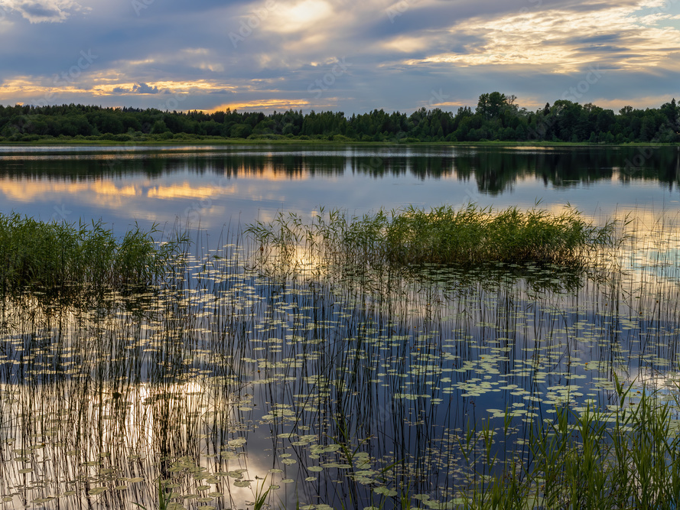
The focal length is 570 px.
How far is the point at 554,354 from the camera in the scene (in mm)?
8042

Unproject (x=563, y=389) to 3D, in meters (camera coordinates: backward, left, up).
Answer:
(-6.85, -2.73, -1.64)

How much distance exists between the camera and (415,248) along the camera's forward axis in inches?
579

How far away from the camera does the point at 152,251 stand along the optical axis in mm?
12726

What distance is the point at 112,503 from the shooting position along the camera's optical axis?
4694mm

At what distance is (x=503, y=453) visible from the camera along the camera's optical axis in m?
5.59

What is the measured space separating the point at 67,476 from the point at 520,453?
165 inches

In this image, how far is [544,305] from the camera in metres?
10.7

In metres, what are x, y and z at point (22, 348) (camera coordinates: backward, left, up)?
(-8.19, 4.55, -1.34)

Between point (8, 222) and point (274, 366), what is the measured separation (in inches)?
397

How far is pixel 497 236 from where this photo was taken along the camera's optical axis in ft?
48.5

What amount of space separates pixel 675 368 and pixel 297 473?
5393 millimetres

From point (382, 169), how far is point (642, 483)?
1887 inches

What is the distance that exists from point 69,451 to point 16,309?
5.71m

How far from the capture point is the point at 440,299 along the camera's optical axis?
11049 mm

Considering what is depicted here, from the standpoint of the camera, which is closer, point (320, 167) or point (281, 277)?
point (281, 277)

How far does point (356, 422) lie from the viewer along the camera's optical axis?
242 inches

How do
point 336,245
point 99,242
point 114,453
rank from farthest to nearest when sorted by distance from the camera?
point 336,245 → point 99,242 → point 114,453

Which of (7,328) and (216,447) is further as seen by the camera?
(7,328)

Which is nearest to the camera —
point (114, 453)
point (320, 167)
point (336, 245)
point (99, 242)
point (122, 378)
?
point (114, 453)

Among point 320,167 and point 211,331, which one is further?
point 320,167

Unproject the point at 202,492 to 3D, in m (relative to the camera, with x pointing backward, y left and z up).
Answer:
(-4.82, 1.17, -2.01)

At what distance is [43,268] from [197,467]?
8.63m
